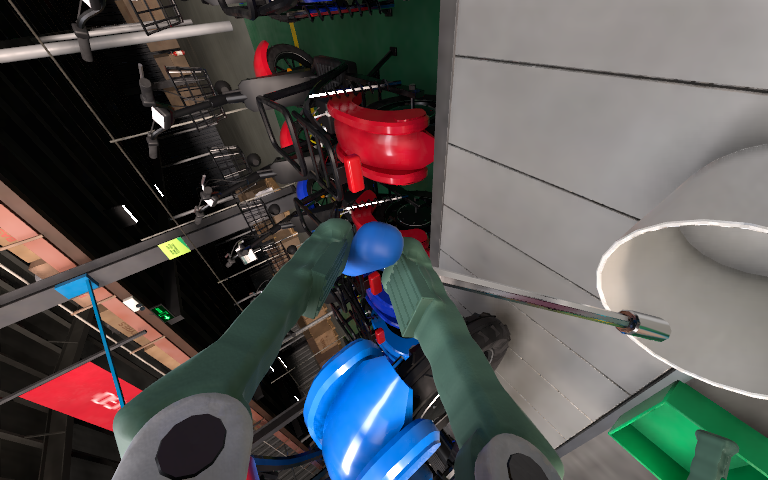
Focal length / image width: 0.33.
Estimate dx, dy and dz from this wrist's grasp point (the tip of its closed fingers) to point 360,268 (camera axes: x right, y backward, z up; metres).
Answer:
(-0.004, 0.001, -0.007)

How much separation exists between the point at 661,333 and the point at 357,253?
0.23 metres

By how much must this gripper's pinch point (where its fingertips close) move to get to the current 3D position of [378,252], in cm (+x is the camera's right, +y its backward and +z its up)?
(0.6, 3.1, 0.2)

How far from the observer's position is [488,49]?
41.3 centimetres

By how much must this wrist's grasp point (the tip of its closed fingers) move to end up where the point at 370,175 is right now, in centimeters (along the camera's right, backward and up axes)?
(-3.5, -72.9, 21.0)

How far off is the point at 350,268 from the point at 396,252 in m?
0.05

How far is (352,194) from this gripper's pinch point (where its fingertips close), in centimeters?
125.6

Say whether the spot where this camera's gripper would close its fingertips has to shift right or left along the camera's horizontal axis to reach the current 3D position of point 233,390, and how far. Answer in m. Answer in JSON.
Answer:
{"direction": "left", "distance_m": 0.024}

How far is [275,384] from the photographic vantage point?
11.23 metres

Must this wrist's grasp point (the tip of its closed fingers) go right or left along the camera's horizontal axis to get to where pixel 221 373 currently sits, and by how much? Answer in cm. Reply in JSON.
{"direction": "left", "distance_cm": 2.6}

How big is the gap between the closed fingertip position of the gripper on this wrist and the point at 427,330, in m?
0.05

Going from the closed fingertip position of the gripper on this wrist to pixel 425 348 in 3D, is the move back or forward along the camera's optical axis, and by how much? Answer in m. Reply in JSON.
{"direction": "back", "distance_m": 0.034}

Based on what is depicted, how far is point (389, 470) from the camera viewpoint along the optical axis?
352 mm

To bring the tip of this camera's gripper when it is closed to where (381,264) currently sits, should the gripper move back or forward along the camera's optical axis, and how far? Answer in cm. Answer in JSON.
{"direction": "back", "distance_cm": 2.8}

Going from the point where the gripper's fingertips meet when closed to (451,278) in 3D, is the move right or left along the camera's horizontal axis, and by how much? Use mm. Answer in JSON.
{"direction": "right", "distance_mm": 49}

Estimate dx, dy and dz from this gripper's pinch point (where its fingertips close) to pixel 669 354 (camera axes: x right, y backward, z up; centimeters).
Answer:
(25.2, -10.0, -9.1)

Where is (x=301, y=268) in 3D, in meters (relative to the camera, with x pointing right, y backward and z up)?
(-0.028, -0.094, -0.010)

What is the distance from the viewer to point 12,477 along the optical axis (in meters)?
6.96

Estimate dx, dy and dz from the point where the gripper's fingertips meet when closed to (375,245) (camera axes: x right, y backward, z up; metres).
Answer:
(0.005, 0.032, 0.005)

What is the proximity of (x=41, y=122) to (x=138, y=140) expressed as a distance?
708.4 centimetres
